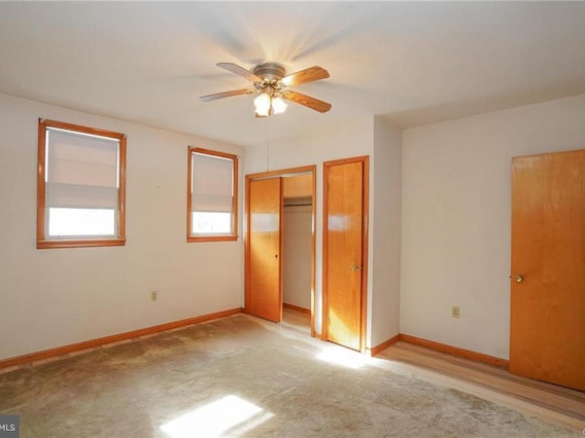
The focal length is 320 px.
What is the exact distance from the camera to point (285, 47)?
2.07m

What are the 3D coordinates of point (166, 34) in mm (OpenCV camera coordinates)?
(-777, -1136, 1911)

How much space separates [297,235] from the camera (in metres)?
5.21

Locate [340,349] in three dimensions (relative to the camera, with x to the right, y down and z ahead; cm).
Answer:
(54, 148, 362)

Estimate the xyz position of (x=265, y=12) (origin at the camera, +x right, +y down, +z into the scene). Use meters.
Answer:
(-0.15, -1.13, 1.73)

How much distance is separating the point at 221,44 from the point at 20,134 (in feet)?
7.78

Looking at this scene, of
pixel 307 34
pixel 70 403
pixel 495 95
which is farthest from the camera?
pixel 495 95

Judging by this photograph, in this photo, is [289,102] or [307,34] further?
[289,102]

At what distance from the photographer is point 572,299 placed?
285 cm

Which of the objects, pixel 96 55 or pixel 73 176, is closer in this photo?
pixel 96 55

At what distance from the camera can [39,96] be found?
289cm

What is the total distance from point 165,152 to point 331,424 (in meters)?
3.49

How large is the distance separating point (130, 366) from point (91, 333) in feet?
2.57

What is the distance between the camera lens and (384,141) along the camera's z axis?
362 cm

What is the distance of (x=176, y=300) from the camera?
4.14 meters

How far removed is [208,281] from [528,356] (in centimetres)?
370

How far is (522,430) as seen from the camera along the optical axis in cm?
223

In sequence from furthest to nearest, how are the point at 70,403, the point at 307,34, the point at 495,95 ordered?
the point at 495,95, the point at 70,403, the point at 307,34

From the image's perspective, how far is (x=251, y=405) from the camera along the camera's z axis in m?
2.43

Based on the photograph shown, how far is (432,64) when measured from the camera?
2.33 m

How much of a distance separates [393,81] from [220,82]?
141 cm

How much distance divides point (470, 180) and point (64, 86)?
13.3 feet

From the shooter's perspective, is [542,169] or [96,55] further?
[542,169]
